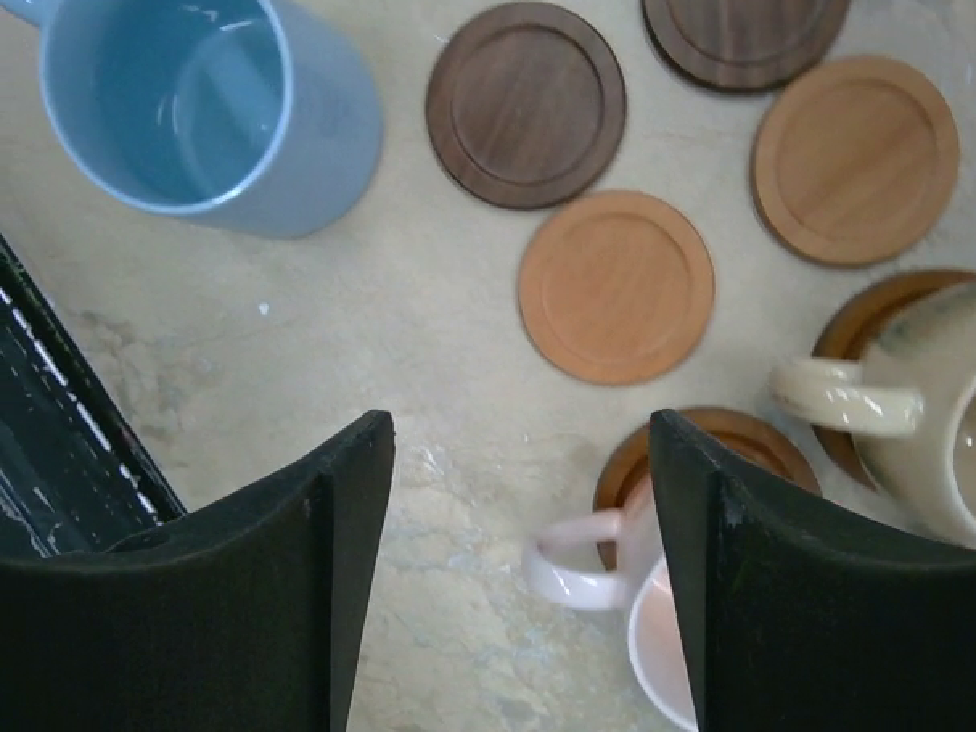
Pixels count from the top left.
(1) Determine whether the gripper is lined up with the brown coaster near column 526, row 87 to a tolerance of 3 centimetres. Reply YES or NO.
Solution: YES.
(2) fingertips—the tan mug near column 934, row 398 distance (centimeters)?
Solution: Close to 15.2 centimetres.
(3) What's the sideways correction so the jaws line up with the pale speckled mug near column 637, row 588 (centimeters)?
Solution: Should be 4.0 centimetres to the right.
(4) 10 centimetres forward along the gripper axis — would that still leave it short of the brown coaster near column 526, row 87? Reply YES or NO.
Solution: YES.
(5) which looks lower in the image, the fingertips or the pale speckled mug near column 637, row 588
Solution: The pale speckled mug near column 637, row 588 is lower in the image.
